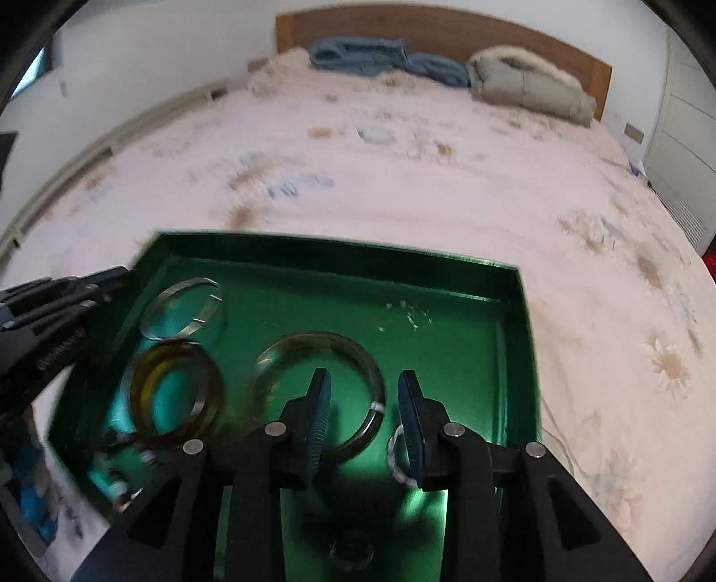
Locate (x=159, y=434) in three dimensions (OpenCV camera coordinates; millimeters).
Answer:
(-124, 78, 119)

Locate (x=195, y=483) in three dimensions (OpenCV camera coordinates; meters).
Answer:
(-0.043, 0.046, 0.050)

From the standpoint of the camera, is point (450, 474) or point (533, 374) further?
point (533, 374)

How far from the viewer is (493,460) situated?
0.068 meters

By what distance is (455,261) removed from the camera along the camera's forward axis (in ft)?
0.549

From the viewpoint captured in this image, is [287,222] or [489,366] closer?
[489,366]

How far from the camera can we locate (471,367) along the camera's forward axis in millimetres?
154

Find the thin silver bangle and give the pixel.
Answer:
(181, 307)

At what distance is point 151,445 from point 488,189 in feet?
1.315

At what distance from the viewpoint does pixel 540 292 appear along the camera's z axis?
0.629 ft

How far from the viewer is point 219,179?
1.075 feet

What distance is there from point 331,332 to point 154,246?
0.613 ft

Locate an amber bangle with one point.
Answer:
(175, 394)

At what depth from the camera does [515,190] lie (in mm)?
298

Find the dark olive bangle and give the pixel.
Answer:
(372,372)

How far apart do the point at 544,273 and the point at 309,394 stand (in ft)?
0.711

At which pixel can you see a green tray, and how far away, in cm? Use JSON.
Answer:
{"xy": [340, 258], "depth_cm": 18.5}

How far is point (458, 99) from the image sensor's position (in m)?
0.739

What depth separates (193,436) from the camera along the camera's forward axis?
0.119 m

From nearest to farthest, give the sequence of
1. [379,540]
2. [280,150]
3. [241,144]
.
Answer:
[379,540]
[280,150]
[241,144]

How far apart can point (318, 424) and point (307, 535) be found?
0.071 meters
